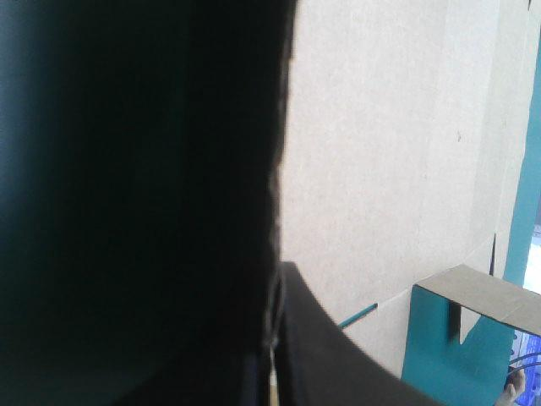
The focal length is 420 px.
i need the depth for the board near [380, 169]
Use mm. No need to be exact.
258 mm.
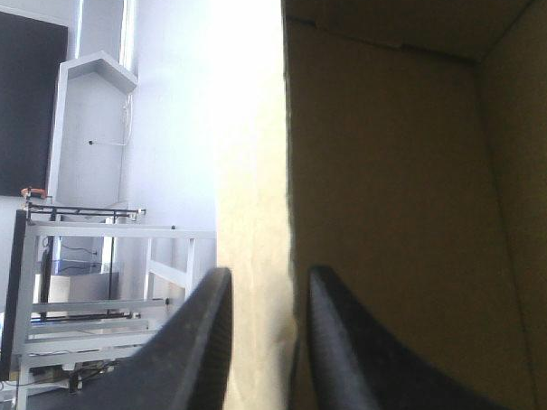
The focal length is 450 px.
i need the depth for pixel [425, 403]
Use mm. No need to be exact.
63 mm.
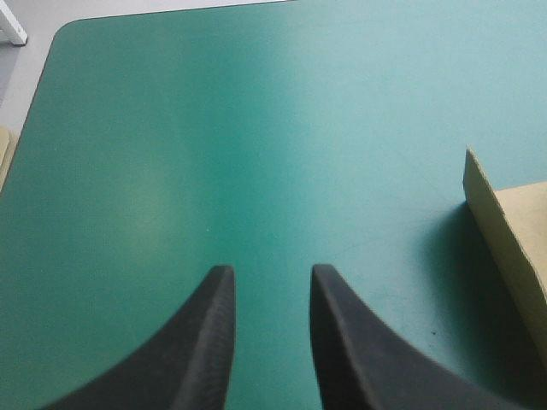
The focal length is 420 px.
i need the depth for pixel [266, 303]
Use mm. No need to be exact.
347 mm.
